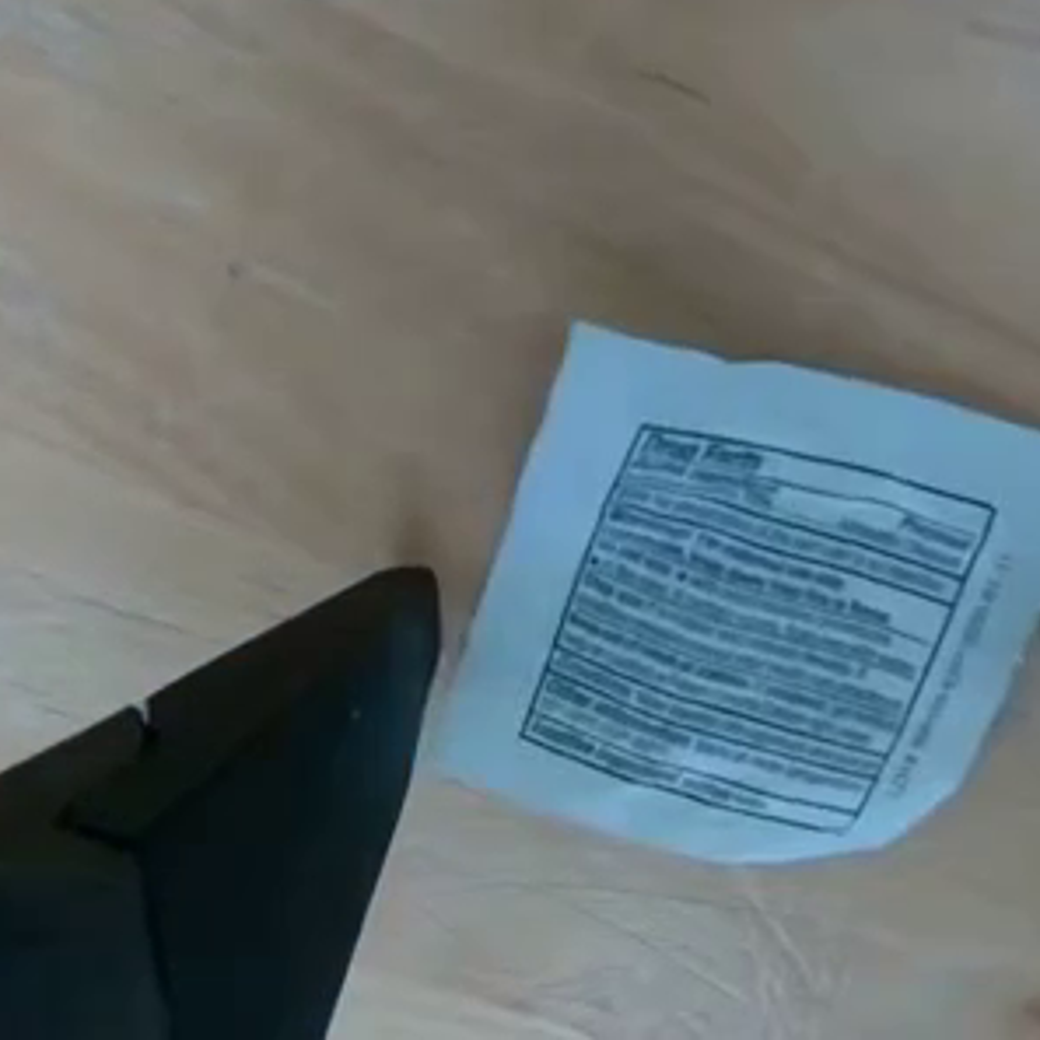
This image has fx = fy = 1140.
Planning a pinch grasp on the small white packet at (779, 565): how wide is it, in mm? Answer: 45 mm.
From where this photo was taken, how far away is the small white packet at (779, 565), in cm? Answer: 9.3 cm.
